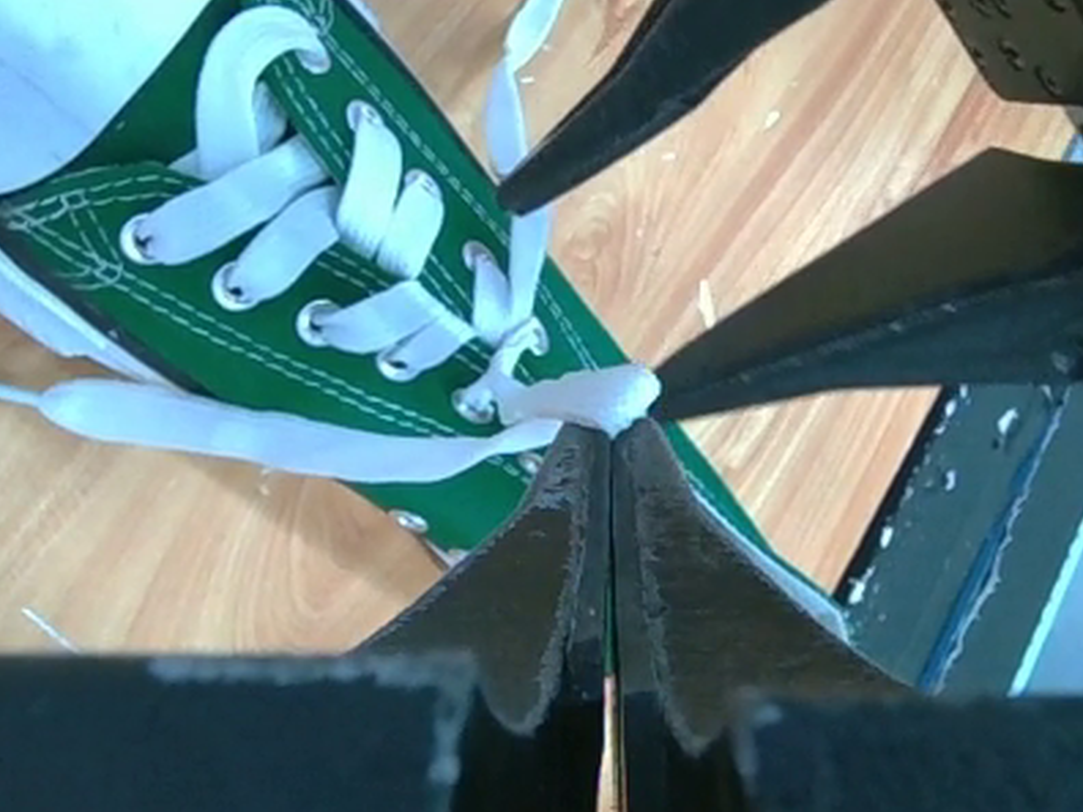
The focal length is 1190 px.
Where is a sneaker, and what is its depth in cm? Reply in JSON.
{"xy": [138, 121], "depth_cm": 20.2}
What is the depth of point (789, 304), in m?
0.195
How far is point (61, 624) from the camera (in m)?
0.240
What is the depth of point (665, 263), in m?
0.348
